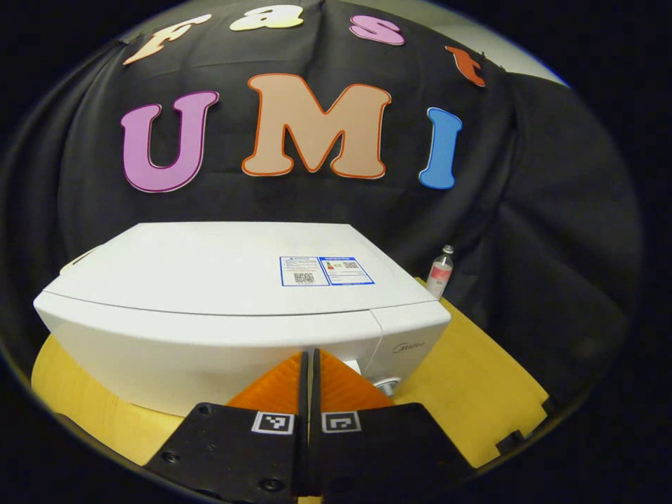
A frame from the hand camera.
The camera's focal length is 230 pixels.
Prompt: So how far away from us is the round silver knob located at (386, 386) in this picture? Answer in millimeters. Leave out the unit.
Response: 166

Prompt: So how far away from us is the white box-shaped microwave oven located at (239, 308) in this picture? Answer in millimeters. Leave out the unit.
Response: 131

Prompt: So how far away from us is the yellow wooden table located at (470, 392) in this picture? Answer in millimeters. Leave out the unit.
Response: 263

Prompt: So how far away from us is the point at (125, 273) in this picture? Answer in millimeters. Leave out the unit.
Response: 133

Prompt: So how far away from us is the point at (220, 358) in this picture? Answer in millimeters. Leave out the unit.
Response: 108

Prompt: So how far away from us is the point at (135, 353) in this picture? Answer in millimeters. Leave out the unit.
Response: 91

